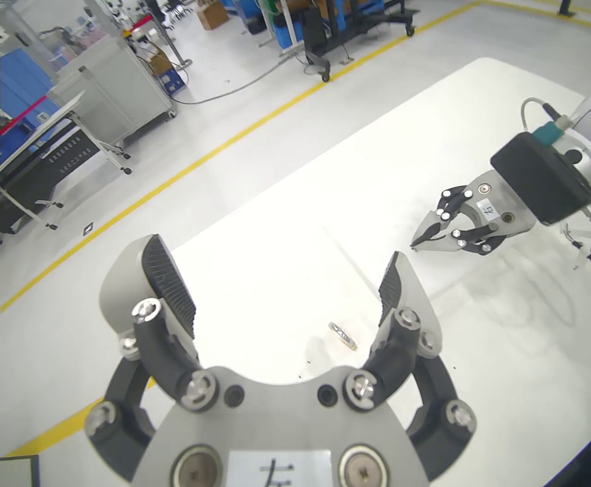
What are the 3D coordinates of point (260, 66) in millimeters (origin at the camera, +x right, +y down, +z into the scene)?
(-322, -2086, 2522)

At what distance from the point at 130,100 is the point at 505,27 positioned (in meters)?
3.668

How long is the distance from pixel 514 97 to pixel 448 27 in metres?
2.383

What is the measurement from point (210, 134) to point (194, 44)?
10.767 ft

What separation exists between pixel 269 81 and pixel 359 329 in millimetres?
2628

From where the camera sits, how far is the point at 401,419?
0.260 metres

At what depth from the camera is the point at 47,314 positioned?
1588 millimetres

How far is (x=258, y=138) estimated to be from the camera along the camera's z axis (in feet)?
5.921

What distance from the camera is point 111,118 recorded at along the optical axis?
2.287m

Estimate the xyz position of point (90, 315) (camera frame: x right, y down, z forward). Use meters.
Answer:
(-1.360, 0.497, 1.449)

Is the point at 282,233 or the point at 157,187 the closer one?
the point at 282,233

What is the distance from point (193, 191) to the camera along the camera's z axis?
173.4cm

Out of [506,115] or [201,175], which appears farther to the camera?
[201,175]

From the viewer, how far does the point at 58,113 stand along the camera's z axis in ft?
5.814

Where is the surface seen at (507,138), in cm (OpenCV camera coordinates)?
(41.3, -19.8, 38.4)

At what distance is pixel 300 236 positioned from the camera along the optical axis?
1.369 feet

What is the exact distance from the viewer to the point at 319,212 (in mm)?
429

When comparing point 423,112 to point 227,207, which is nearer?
point 423,112

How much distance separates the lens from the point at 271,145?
5.619 feet

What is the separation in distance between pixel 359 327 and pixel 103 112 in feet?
10.472

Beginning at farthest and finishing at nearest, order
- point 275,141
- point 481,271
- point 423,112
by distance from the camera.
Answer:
point 275,141
point 423,112
point 481,271

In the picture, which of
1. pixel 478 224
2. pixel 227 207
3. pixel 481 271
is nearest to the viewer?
pixel 478 224

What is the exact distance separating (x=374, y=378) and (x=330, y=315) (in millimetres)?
289
